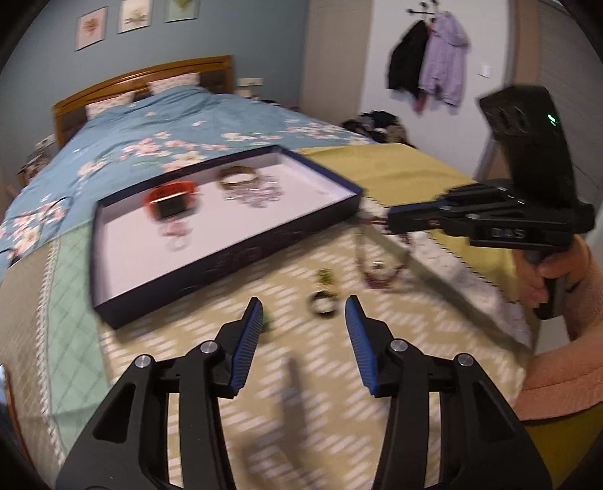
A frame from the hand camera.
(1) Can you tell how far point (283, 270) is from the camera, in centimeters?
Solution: 19.8 cm.
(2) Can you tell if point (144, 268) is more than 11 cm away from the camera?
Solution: Yes.
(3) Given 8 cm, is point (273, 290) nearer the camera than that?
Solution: No.
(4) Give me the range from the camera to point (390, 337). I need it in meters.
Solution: 0.083 m.
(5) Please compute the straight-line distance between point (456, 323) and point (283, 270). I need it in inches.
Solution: 6.4 in.
